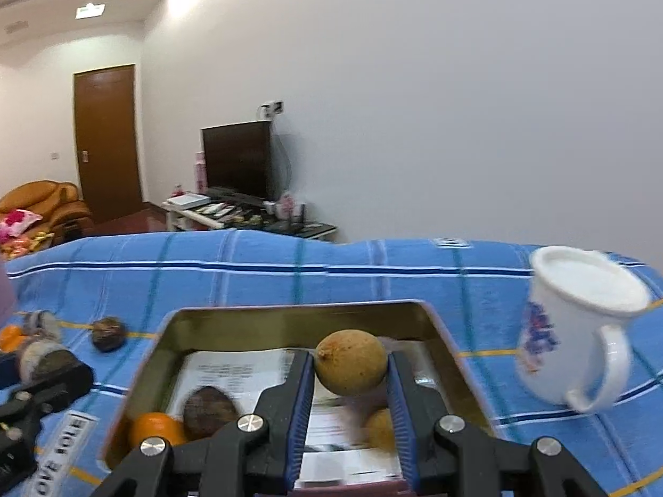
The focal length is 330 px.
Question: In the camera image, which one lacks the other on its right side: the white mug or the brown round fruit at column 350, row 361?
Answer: the white mug

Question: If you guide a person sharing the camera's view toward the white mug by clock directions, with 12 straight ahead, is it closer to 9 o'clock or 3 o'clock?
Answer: 3 o'clock

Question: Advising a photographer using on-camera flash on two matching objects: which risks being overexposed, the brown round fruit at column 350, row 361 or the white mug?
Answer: the brown round fruit

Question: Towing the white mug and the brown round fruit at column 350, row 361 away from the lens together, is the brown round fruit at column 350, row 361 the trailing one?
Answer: yes

